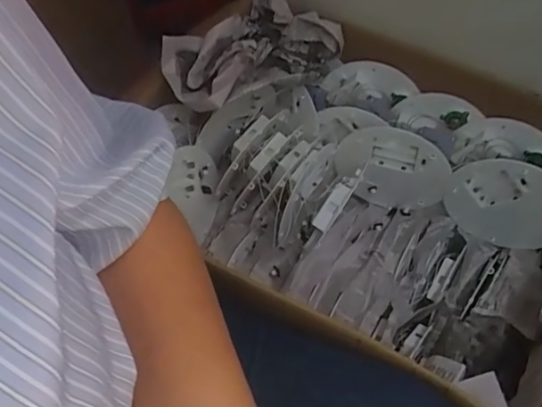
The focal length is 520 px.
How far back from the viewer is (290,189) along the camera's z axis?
644 millimetres

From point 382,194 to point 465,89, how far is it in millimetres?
179

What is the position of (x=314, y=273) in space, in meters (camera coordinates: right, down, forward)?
(0.058, 0.093, 0.691)

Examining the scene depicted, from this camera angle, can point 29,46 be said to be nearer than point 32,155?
No

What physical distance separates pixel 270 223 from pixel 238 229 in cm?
4.5

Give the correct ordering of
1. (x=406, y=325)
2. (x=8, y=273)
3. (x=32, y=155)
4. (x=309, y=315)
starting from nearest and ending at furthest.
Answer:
(x=8, y=273) → (x=309, y=315) → (x=32, y=155) → (x=406, y=325)

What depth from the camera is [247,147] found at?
640 millimetres

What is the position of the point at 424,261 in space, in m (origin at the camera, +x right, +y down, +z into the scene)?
(0.196, 0.074, 0.656)

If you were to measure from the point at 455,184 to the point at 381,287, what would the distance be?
162 mm

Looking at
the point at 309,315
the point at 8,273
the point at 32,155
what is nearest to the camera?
the point at 8,273

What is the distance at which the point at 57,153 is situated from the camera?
1.858ft

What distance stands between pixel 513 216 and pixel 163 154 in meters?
0.49

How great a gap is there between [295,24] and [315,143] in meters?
0.15

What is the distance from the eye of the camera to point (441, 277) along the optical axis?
666 millimetres

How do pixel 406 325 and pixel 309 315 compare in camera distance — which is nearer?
pixel 309 315

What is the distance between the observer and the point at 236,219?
2.375 ft

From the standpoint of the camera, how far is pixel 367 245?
2.292 feet

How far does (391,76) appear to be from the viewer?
2.171ft

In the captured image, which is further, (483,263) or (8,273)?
(483,263)

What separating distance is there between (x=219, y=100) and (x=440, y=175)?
287 millimetres

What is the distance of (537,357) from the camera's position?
544 mm

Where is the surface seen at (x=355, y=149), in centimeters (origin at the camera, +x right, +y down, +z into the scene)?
(11.0, -7.1, 67.6)

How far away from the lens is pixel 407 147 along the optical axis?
2.066 feet
